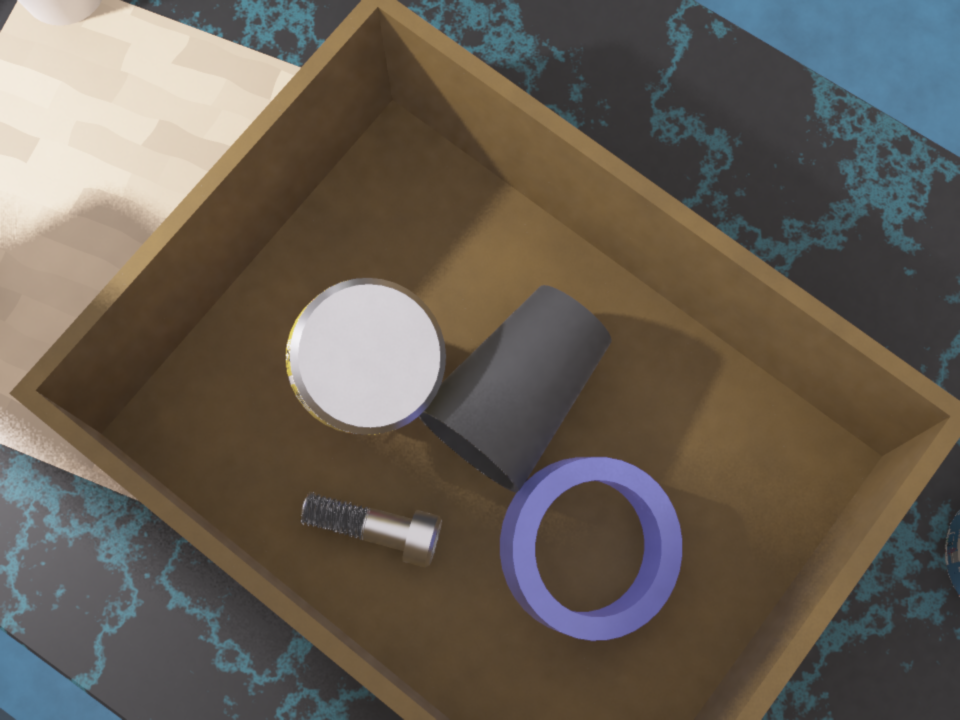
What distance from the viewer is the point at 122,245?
809 millimetres

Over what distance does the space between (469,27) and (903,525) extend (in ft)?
1.38

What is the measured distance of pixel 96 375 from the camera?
0.71m

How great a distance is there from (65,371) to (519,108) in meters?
0.28

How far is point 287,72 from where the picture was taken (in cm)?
83.8

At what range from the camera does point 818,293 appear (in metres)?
0.80

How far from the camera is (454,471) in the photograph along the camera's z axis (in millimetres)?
768

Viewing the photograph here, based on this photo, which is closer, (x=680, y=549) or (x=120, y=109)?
(x=680, y=549)

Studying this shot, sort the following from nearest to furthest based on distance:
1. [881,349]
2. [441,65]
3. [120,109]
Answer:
[881,349]
[441,65]
[120,109]

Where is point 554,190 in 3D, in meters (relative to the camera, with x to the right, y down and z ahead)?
(0.045, -0.102, 0.769)

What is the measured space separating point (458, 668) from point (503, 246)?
0.853ft

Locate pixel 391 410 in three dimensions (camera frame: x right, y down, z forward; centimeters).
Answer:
(-4.8, 2.7, 68.8)

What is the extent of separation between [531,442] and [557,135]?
170 millimetres

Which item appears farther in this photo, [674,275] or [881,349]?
[674,275]

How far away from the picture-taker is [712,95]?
83.6cm

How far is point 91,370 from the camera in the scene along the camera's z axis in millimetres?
705

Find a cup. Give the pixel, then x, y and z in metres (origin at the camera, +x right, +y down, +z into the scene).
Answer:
(518, 386), at (0.021, 0.015, 0.708)

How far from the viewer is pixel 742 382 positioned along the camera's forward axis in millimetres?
781

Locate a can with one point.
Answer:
(366, 356)
